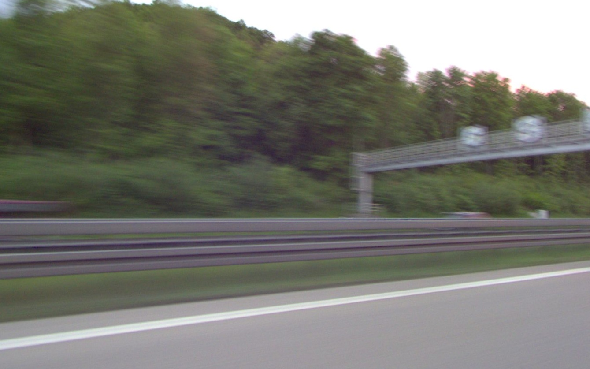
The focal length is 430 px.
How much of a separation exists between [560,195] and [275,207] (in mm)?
55433

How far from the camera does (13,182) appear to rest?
26273 mm

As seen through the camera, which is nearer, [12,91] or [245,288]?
[245,288]

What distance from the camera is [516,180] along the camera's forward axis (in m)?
69.0

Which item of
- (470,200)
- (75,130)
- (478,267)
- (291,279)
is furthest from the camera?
(470,200)

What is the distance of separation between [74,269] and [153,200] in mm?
27056

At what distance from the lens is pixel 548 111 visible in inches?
3348

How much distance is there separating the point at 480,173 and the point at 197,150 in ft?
186

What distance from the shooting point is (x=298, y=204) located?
133 feet

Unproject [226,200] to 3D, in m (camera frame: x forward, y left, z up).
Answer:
(35.26, 5.67, -1.25)

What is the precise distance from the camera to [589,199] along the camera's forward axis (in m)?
75.4

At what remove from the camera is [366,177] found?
44158 mm

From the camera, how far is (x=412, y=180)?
5747 cm

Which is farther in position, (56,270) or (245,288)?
(245,288)

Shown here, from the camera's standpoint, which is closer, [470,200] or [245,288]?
[245,288]

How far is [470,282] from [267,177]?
29.8 meters

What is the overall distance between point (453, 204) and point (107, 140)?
39484 millimetres

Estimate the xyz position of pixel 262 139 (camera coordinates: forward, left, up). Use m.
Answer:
(56.69, 4.29, 5.64)

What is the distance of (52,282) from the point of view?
6105mm

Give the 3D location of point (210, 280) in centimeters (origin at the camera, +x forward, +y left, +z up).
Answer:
(732, 147, -159)

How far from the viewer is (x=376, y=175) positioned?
168ft

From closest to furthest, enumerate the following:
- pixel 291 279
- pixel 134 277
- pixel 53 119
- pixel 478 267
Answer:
pixel 134 277, pixel 291 279, pixel 478 267, pixel 53 119

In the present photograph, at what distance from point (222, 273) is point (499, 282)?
5.27 m
